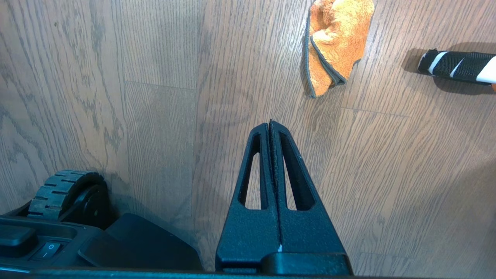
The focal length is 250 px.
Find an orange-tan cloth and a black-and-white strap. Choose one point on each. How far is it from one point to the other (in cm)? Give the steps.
Orange-tan cloth: at (338, 23), depth ≈ 32.7 cm
Black-and-white strap: at (460, 66), depth ≈ 30.8 cm
Gap across the image ≈ 16.0 cm
Depth gap = 32.7 - 30.8 = 1.9 cm
Distance = √(gap across the image² + depth gap²) = √(16.0² + 1.9²) = 16.1 cm
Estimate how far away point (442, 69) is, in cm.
33.1
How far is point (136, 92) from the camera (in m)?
0.437
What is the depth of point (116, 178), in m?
0.503
